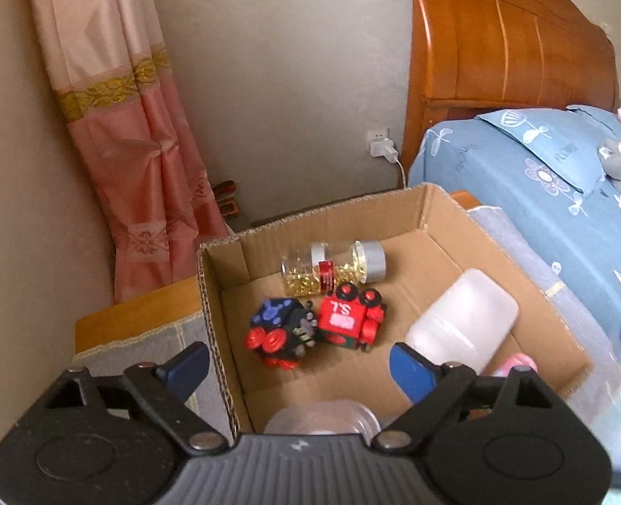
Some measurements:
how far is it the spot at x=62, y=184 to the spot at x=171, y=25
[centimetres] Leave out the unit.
50.5
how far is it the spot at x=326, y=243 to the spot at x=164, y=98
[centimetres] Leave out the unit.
47.8
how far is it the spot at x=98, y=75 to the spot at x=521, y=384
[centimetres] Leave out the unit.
59.9
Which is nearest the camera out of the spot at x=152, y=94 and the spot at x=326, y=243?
spot at x=326, y=243
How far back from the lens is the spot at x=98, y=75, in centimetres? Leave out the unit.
37.3
